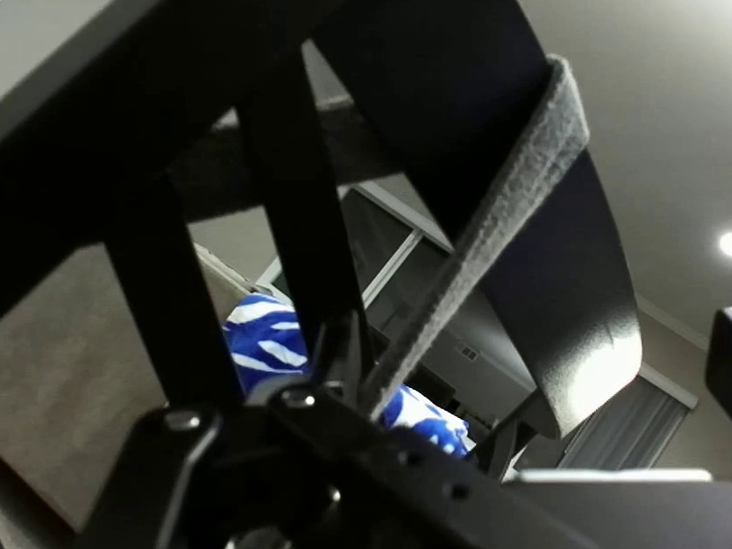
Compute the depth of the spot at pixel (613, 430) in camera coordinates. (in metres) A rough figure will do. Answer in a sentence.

Measured from the camera, the spot at pixel (613, 430) is 4.3 m away.

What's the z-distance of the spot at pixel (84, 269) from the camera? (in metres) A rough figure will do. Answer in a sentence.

The spot at pixel (84, 269) sits 1.7 m from the camera.

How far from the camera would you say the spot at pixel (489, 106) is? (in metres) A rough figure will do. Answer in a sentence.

The distance from the camera to the spot at pixel (489, 106) is 0.2 m.

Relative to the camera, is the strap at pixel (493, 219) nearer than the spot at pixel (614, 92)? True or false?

true

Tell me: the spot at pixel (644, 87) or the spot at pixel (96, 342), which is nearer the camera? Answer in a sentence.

Weighing the spot at pixel (644, 87) against the spot at pixel (96, 342) for camera distance, the nearer is the spot at pixel (96, 342).

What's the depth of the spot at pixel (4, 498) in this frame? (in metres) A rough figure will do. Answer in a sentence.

The camera is separated from the spot at pixel (4, 498) by 1.7 m.

